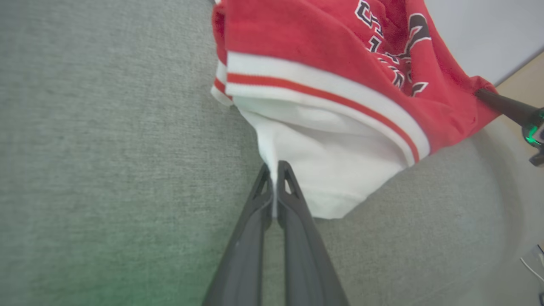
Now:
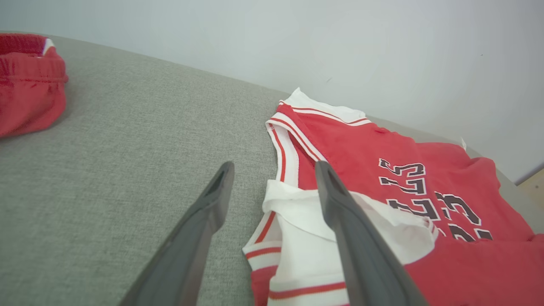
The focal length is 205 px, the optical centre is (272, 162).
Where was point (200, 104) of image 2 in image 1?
out of view
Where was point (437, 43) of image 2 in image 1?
out of view
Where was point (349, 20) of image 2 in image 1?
out of view
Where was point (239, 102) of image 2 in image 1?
out of view
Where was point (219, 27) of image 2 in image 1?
out of view
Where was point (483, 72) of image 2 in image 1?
out of view
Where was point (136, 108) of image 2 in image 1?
out of view
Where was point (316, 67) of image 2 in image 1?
out of view
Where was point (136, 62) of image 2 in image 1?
out of view
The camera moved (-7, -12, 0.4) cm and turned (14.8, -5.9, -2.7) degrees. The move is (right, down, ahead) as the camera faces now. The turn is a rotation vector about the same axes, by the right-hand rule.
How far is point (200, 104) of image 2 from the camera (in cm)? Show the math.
Match in image 1: out of view, so can't triangulate
Depth ≈ 23.9 cm
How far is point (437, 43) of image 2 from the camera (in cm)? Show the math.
Match in image 1: out of view, so can't triangulate
Depth ≈ 49.4 cm
